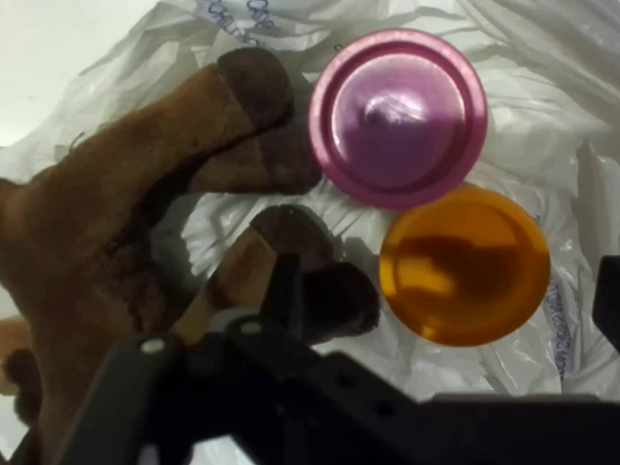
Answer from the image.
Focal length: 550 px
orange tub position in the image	<465, 266>
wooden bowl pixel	no wooden bowl in this image
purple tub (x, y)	<397, 120>
